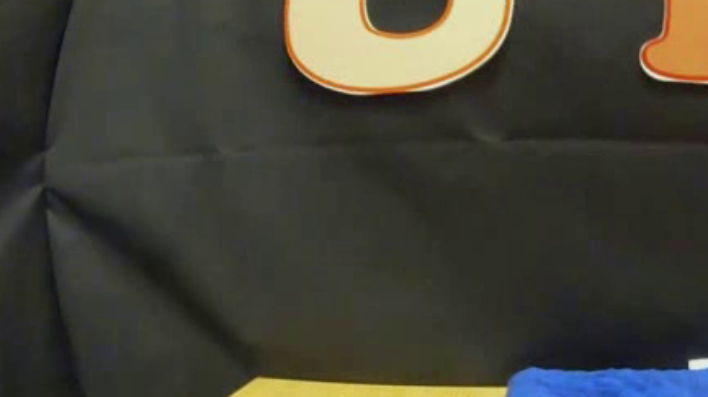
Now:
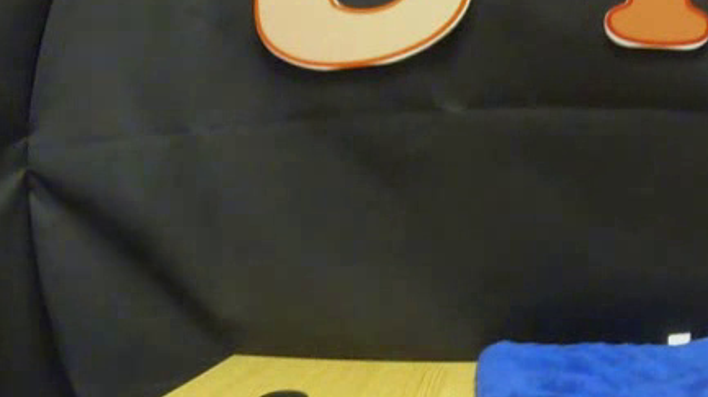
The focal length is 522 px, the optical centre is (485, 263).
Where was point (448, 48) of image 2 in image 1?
[486, 77]
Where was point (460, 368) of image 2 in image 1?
[488, 393]
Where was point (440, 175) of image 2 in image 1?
[474, 203]
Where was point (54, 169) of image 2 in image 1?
[73, 186]
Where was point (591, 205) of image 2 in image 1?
[621, 234]
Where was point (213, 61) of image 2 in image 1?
[240, 80]
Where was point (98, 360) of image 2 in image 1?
[118, 383]
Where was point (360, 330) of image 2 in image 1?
[389, 354]
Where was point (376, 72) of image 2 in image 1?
[412, 99]
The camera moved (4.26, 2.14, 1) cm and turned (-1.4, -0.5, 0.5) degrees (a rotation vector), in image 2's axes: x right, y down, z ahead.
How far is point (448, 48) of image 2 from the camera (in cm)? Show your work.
Match in image 1: (486, 77)
Lens distortion: too large to triangulate
Depth by eye ≈ 53.5 cm
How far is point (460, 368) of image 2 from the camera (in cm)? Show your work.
Match in image 1: (488, 393)
Lens distortion: too large to triangulate
Depth by eye ≈ 63.6 cm
